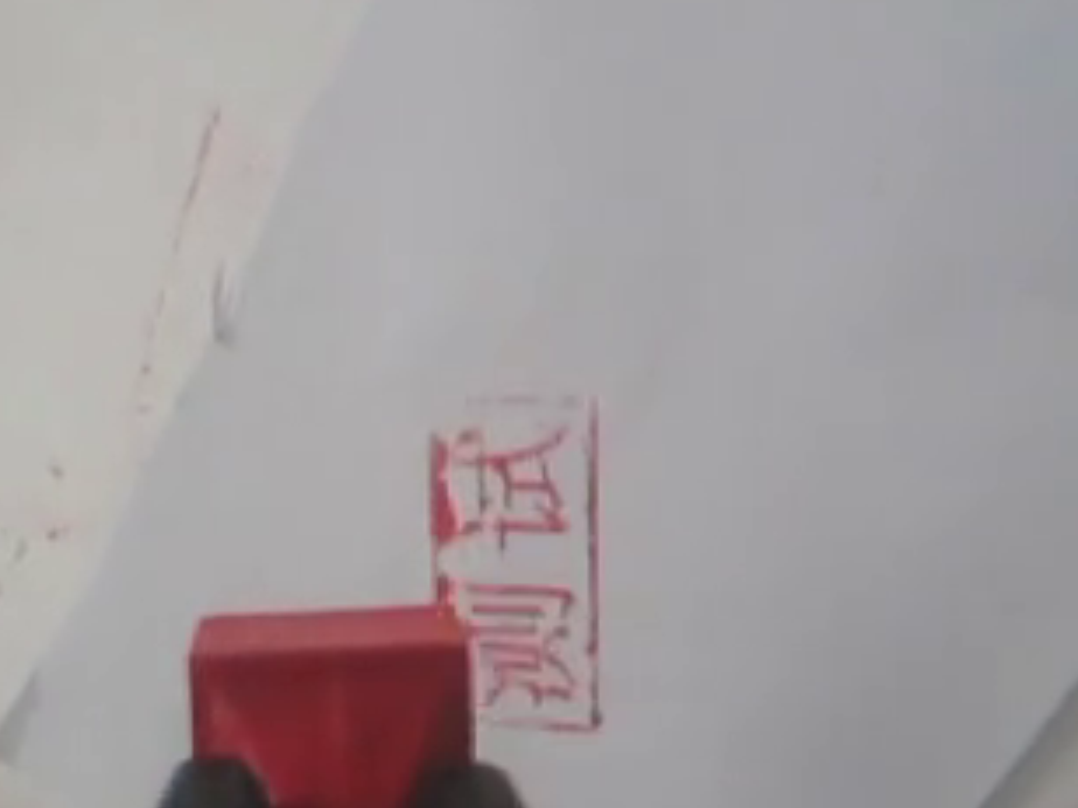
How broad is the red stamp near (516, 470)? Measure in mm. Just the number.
19
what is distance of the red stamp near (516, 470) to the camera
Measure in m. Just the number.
0.199
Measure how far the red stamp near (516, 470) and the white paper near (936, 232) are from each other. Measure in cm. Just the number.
5.2
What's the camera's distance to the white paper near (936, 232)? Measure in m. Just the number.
0.182
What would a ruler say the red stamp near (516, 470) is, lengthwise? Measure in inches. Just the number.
1.5
